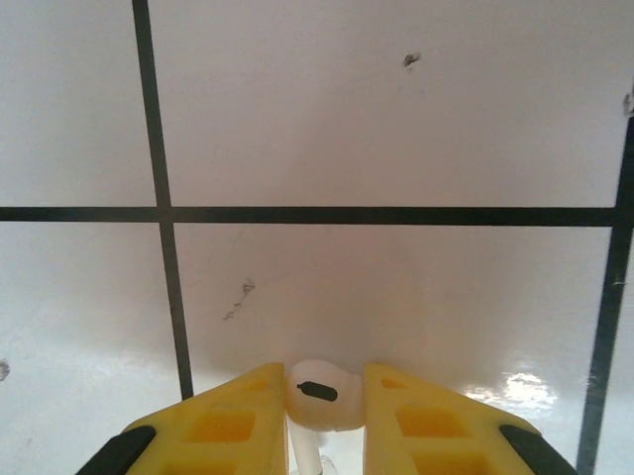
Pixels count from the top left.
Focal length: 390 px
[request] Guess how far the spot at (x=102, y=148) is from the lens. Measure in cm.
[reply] 9.5
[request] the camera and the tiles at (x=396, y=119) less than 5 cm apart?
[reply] No
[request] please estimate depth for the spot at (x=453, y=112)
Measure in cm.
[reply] 7.8
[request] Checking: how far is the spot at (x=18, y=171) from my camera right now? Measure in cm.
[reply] 10.1
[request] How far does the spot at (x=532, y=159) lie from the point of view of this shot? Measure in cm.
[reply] 7.7
